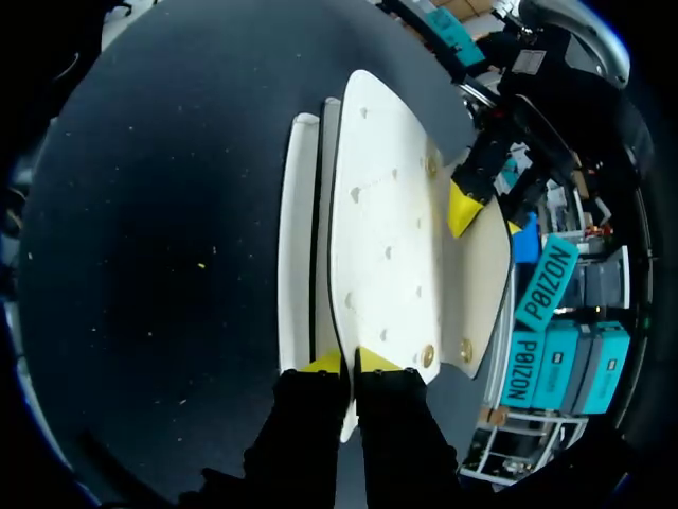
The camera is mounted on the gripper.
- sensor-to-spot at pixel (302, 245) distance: 13 cm
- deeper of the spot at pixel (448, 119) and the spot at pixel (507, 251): The spot at pixel (448, 119)
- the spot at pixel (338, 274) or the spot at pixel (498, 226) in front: The spot at pixel (338, 274)
